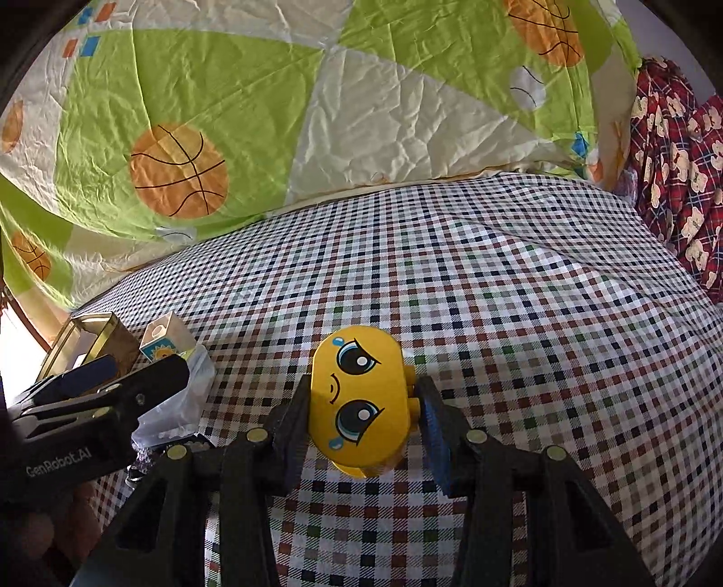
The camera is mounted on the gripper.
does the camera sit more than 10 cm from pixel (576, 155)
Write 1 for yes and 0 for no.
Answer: 1
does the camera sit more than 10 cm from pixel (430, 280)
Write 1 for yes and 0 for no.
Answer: 1
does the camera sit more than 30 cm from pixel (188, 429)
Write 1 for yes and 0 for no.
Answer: 0
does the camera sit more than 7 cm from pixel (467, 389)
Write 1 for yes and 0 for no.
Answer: 1
